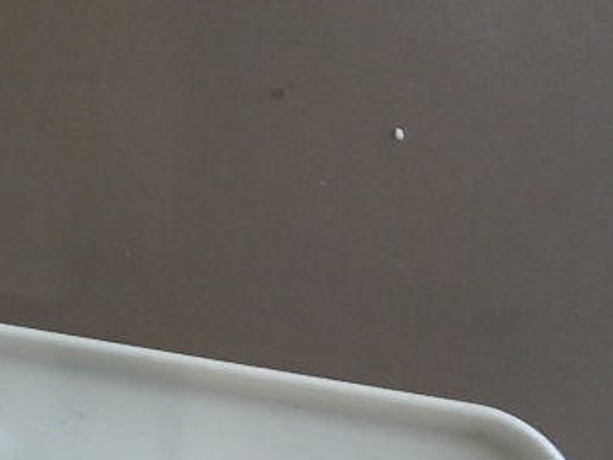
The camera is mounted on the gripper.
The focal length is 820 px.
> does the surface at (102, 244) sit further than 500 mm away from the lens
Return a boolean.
false
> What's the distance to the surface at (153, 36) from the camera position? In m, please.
0.25 m
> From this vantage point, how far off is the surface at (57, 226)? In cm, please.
25 cm
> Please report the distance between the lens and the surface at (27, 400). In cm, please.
24 cm
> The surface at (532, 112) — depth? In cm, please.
24 cm
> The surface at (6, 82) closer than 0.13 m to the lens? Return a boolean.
false
